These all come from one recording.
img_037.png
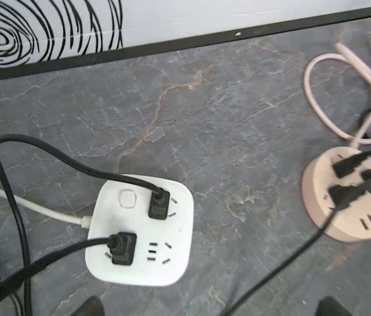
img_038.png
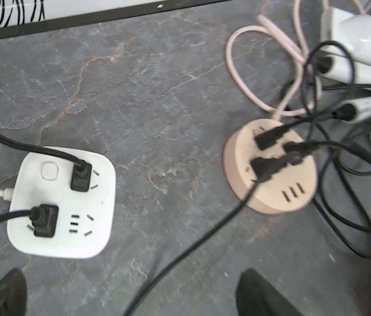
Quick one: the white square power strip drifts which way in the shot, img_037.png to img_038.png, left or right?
Left.

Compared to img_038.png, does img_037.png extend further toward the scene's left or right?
Left.

